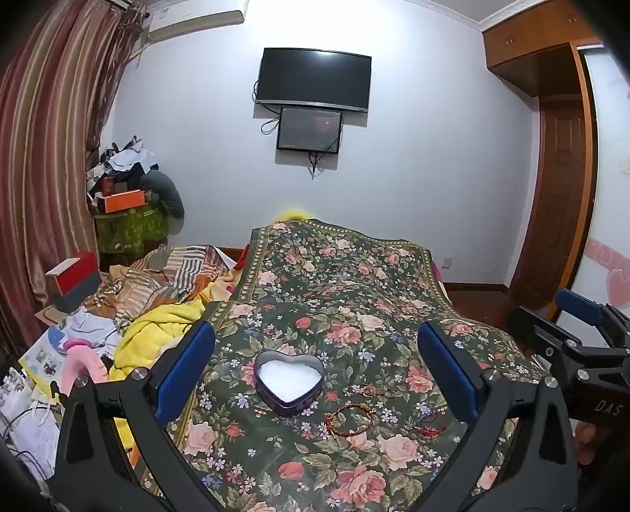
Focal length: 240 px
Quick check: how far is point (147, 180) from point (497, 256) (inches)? about 114.7 in
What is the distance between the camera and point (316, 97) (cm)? about 131.3 cm
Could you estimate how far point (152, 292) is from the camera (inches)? about 28.1 in
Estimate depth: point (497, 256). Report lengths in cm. about 182.4 cm
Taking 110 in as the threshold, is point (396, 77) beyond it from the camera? no
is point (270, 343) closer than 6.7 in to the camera no
